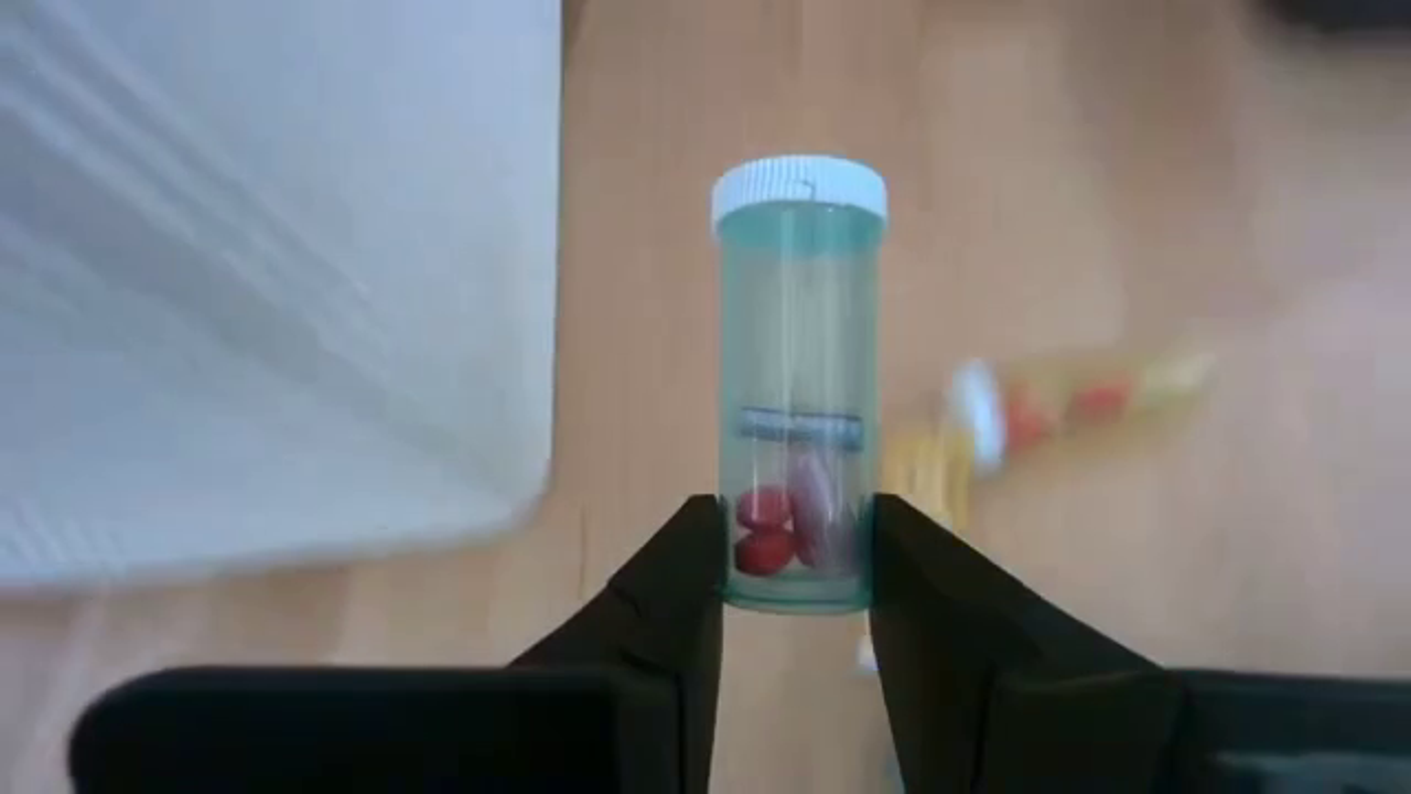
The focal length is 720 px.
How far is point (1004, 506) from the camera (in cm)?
21.0
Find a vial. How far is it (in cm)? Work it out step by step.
Location: (796, 201)
Opposite edges: (799, 155), (799, 612)
Size in pixels = 612 − 155 = 457 px
Real size ≈ 5.9 cm
Depth = focal length × real size / size in pixels = 720 × 5.9 / 457 = 9.3 cm
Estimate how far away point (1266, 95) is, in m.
0.25
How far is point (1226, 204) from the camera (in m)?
0.24
